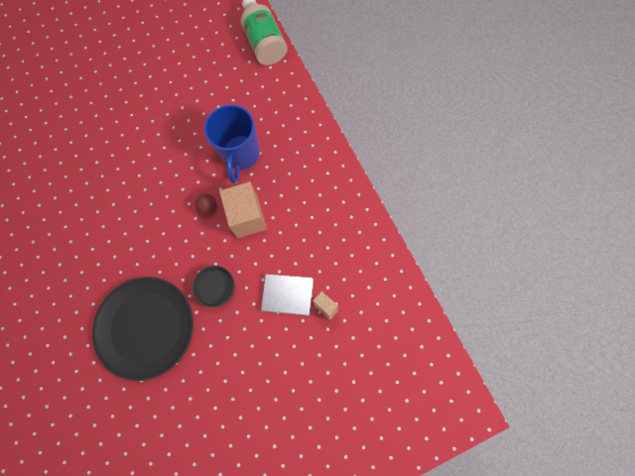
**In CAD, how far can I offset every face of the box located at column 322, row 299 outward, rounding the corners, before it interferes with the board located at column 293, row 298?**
0.9 centimeters.

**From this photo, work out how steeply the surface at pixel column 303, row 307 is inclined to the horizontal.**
0 deg.

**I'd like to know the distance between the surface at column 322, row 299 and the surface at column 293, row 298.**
9.4 centimeters.

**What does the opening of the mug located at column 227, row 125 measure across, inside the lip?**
8.6 centimeters.

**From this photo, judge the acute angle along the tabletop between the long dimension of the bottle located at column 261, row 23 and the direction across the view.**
67 deg.

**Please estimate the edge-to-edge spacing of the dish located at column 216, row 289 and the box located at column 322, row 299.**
15.4 centimeters.

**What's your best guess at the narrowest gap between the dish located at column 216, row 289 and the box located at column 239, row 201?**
6.6 centimeters.

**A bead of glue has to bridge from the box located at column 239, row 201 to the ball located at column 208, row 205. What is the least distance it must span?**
2.0 centimeters.

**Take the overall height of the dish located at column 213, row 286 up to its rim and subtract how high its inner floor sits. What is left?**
2.1 centimeters.

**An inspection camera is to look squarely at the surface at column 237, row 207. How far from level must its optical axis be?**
90 deg.

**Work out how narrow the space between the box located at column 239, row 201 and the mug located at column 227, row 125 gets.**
1.9 centimeters.

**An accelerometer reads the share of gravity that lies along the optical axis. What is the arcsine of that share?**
75 deg.

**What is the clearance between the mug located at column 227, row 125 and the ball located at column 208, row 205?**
4.9 centimeters.

